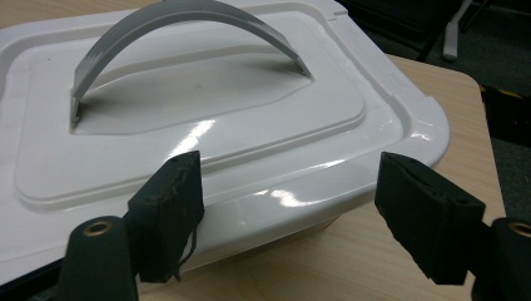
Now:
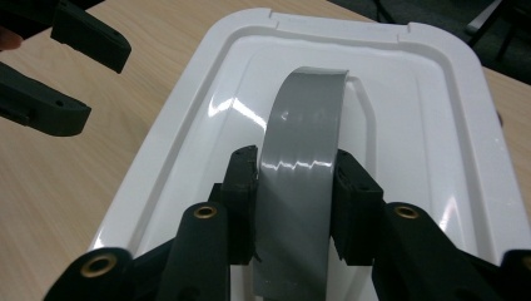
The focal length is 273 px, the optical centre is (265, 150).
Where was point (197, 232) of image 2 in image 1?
on the gripper
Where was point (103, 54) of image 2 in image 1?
moved
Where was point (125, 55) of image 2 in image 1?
moved
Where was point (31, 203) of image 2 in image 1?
out of view
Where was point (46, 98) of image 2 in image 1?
moved
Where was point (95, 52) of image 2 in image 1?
moved
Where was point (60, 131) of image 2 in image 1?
moved
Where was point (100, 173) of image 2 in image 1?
out of view
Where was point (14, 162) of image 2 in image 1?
out of view
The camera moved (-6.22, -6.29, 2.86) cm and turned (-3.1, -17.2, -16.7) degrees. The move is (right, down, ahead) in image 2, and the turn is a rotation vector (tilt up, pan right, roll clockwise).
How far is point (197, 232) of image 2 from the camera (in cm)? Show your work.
In image 1: it moves with the camera, so can't triangulate
Depth by eye ≈ 6.0 cm
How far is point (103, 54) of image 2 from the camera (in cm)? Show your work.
In image 1: it moved, so can't triangulate
Depth by eye ≈ 16.4 cm
